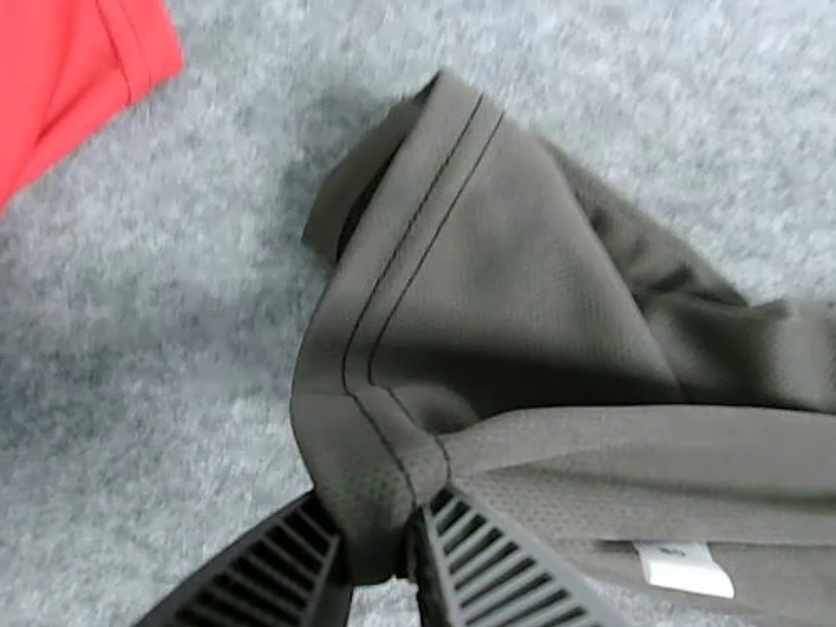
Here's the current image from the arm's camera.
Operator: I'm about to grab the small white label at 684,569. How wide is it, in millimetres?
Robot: Best guess: 11 mm.
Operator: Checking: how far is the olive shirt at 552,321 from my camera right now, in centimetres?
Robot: Its depth is about 19.0 cm.
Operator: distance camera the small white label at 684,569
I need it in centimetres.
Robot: Approximately 18.2 cm.
